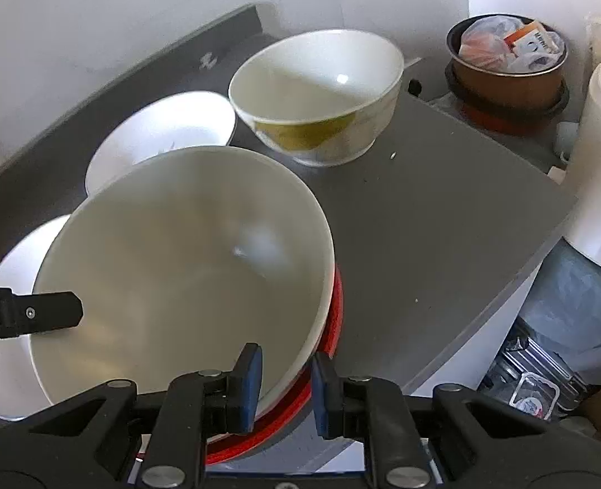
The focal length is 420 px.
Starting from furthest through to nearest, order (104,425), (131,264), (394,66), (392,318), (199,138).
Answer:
(199,138)
(394,66)
(392,318)
(131,264)
(104,425)

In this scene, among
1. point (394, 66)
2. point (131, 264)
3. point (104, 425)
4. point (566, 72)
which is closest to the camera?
point (104, 425)

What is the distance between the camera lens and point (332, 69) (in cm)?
38.6

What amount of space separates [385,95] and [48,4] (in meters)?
0.425

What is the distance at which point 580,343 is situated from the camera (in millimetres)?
556

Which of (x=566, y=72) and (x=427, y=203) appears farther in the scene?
(x=566, y=72)

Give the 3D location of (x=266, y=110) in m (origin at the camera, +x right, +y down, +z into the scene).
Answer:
(-0.031, -0.125, 0.372)

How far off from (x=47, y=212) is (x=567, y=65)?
942mm

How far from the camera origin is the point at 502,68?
0.603m

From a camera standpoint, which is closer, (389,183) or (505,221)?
(505,221)

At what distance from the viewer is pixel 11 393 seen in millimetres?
284

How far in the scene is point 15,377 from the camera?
300 millimetres

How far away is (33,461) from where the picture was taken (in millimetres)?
50

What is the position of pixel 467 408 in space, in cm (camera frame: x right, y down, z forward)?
(3.6, 3.5, 7.9)

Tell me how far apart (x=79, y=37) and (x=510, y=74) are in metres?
0.641

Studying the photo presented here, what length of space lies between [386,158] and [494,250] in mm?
129

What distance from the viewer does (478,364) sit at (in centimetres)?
47.8

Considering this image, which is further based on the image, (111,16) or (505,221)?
(111,16)

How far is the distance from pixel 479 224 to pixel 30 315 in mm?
299

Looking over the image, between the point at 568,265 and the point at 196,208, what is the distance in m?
0.551

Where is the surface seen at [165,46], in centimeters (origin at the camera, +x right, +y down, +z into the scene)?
(-18.7, -28.0, 51.5)

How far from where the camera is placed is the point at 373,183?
34.8 cm

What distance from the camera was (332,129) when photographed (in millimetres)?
294
